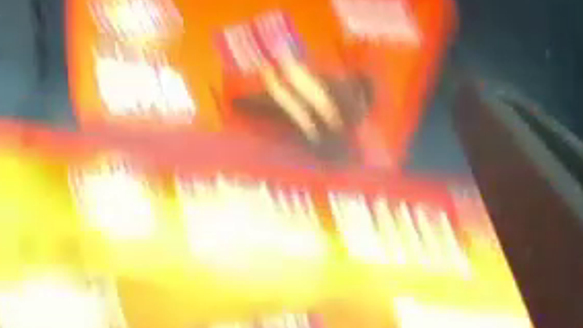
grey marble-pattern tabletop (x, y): not in frame
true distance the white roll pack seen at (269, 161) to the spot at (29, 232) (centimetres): not in frame
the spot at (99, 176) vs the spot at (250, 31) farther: spot at (250, 31)
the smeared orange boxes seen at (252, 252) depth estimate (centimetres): 23.2
